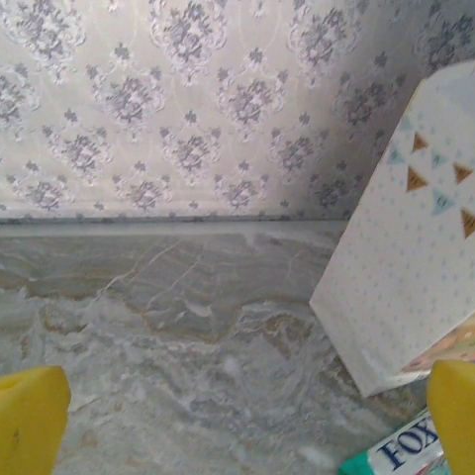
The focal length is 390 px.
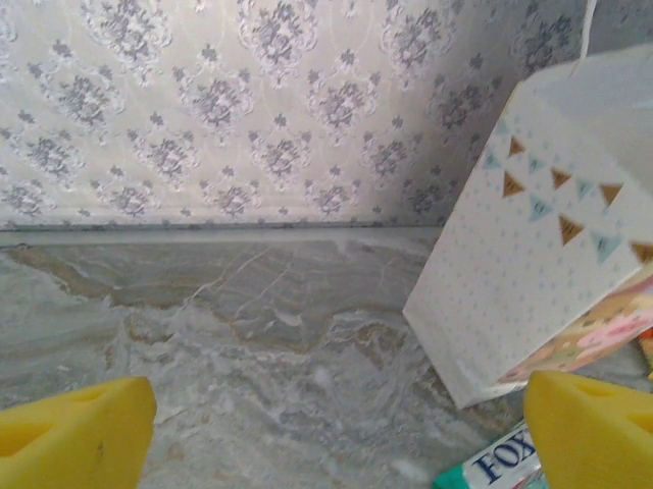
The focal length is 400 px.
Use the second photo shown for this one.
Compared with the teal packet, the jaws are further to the left in the image.
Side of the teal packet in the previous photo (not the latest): right.
